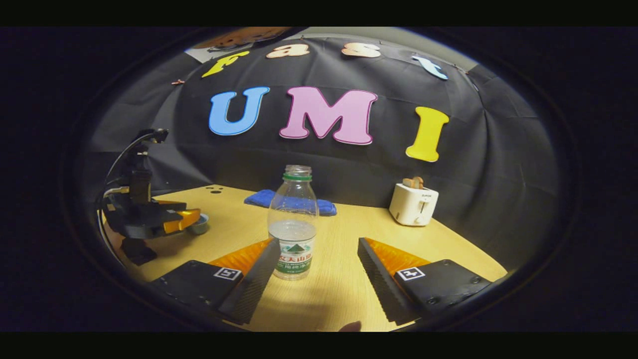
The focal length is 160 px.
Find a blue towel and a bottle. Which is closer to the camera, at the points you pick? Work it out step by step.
Blue towel: at (260, 200), depth: about 61.2 cm
Bottle: at (293, 212), depth: about 19.7 cm
Compare the depths: 19.7 < 61.2
Closer to the camera: bottle
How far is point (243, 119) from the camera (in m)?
0.660
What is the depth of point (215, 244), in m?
0.309
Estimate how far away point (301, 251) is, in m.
0.210
